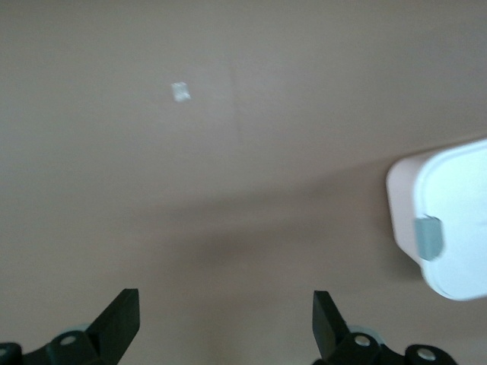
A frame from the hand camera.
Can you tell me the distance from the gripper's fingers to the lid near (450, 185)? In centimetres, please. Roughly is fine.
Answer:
~40 centimetres
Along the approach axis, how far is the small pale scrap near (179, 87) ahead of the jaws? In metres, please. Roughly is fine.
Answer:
~0.37 metres
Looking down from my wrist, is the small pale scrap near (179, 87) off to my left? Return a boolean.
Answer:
true
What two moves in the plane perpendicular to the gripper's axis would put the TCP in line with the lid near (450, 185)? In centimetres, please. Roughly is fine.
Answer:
right by 30 centimetres, up by 4 centimetres
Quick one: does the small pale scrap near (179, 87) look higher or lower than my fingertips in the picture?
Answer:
higher
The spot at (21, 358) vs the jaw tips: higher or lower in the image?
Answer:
lower
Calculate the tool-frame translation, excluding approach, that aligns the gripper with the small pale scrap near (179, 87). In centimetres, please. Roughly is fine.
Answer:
left by 11 centimetres, up by 20 centimetres
